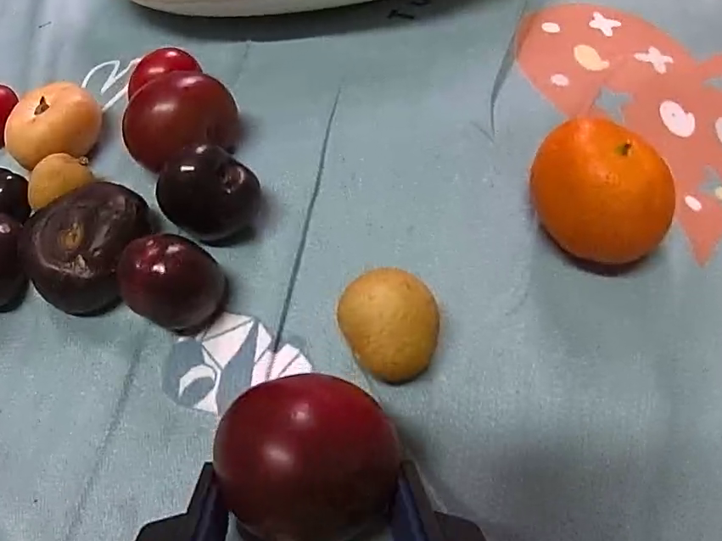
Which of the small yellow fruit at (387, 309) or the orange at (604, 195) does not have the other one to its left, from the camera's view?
the small yellow fruit
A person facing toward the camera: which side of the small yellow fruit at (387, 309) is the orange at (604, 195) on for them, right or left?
left
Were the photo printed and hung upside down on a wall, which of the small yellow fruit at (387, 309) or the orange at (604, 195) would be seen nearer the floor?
the orange
